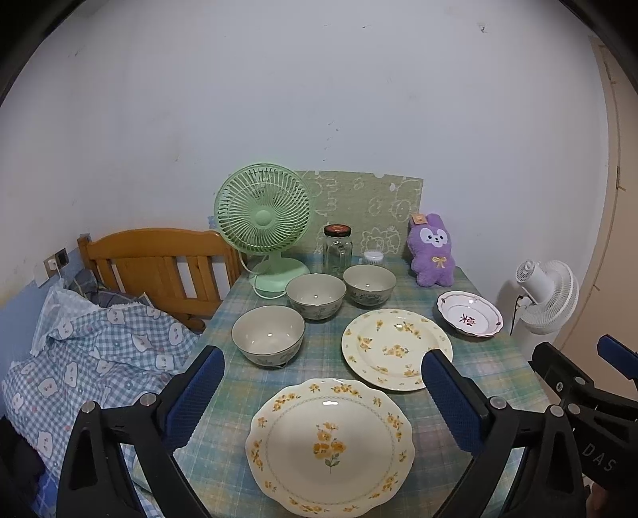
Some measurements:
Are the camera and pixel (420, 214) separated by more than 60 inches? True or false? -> false
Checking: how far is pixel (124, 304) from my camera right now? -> 29.8 inches
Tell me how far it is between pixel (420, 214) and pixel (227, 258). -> 25.0 inches
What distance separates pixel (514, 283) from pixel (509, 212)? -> 12.5 inches
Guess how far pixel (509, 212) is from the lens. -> 26.0 inches
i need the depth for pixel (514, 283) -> 31.2 inches
